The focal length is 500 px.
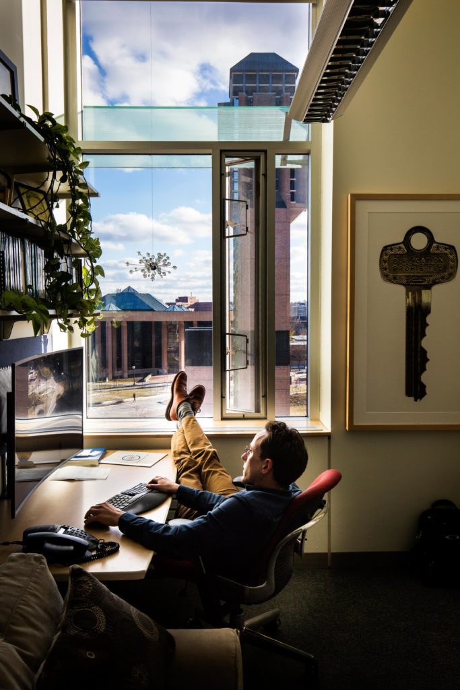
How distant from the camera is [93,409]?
10.2ft

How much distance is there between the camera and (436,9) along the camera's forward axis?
271 centimetres

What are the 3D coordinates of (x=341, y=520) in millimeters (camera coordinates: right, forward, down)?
(632, 2832, 992)

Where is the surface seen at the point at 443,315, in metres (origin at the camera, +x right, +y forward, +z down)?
(1.19, 2.78, -0.16)

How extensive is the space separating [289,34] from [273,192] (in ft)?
3.04

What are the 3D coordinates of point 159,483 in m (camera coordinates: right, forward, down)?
(-0.28, 2.01, 0.56)

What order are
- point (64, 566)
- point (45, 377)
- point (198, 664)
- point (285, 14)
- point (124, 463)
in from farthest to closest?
point (285, 14) > point (124, 463) > point (45, 377) > point (64, 566) > point (198, 664)

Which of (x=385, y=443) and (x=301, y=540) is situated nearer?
(x=301, y=540)

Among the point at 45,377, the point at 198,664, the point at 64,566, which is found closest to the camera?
the point at 198,664

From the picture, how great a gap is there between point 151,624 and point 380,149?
254cm

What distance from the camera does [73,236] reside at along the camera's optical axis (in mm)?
2268

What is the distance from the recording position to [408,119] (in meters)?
2.73

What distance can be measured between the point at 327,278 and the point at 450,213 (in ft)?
2.45

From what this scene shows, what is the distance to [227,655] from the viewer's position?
49.6 inches

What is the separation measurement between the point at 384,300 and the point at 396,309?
8cm

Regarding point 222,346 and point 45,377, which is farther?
point 222,346

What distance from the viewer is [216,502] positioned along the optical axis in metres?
1.98

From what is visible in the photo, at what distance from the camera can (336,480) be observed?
69.2 inches

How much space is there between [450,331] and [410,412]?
51 centimetres

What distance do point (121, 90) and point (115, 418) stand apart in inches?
77.5

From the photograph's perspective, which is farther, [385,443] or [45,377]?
[385,443]

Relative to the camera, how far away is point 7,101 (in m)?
1.60

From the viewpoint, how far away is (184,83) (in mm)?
2977
